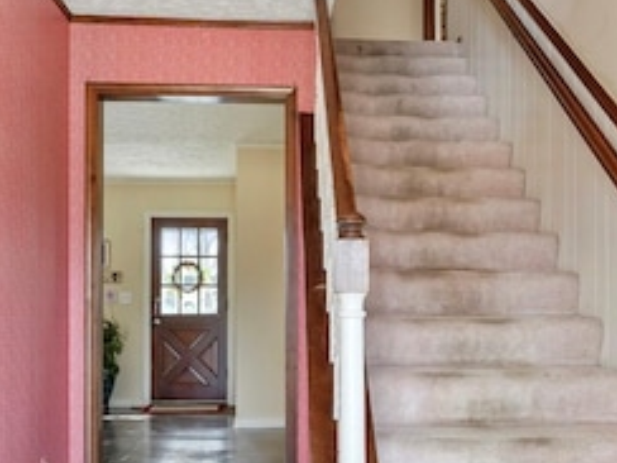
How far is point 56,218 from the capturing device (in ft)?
13.5

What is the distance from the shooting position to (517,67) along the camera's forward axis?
414 centimetres

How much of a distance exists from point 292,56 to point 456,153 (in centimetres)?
105

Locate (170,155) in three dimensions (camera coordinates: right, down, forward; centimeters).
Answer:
(-132, -71, 803)

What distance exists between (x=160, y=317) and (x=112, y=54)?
543 centimetres

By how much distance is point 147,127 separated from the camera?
686 centimetres

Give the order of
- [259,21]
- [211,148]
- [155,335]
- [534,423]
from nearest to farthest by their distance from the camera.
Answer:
[534,423], [259,21], [211,148], [155,335]

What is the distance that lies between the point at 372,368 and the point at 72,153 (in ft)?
7.37

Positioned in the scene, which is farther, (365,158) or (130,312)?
(130,312)

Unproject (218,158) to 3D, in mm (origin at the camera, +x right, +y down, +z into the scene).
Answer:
(-862, -692, 8101)

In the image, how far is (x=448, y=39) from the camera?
582 cm

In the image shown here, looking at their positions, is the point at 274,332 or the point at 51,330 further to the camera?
the point at 274,332

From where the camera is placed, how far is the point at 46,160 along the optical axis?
3961 mm

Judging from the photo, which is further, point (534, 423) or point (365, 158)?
point (365, 158)

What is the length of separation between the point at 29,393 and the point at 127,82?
5.76ft

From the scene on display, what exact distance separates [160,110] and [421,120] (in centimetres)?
251

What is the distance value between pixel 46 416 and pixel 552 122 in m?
2.69

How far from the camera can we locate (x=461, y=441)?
2.53 metres

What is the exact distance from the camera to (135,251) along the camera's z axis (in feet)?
31.0

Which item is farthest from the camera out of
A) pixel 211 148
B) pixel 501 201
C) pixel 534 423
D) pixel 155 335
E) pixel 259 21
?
pixel 155 335

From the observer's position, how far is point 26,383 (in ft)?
11.6

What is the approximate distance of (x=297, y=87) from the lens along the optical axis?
4474 mm

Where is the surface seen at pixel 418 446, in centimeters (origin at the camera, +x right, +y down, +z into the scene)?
(36, 69, 250)
